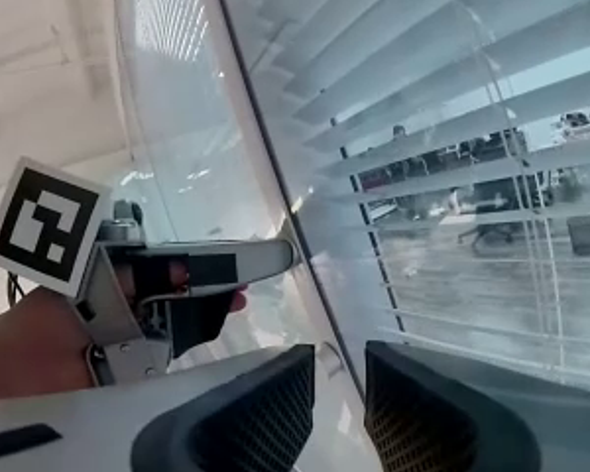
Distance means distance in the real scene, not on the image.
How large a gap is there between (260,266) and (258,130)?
10.8cm

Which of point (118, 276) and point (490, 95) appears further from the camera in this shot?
point (118, 276)

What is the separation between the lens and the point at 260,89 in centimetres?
22.2

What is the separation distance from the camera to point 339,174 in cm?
21.0

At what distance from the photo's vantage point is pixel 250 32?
0.696 feet

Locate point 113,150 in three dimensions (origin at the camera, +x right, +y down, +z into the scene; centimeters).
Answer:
(-270.2, -117.6, 400.5)

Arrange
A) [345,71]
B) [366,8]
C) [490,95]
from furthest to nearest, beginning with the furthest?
[345,71]
[366,8]
[490,95]

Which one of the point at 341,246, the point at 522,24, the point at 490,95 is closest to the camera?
the point at 522,24

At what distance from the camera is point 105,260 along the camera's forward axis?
16.8 cm

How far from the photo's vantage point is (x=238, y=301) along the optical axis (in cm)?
26.0

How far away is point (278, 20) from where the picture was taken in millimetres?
198

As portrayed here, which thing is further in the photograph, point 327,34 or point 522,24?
point 327,34

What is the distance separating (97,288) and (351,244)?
17.3cm

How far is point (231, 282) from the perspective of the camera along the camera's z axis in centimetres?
20.5

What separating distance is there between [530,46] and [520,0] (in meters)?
0.02

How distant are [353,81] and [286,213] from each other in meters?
0.12

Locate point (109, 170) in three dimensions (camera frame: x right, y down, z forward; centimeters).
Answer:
(-271.1, -87.9, 398.1)

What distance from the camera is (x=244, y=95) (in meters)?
0.23

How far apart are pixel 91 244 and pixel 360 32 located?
0.20m

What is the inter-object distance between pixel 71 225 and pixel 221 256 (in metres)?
0.10

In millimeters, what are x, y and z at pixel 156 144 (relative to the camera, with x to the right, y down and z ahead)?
(-497, -310, 993)

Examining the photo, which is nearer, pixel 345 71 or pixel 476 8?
pixel 476 8

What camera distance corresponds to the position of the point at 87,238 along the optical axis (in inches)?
6.53
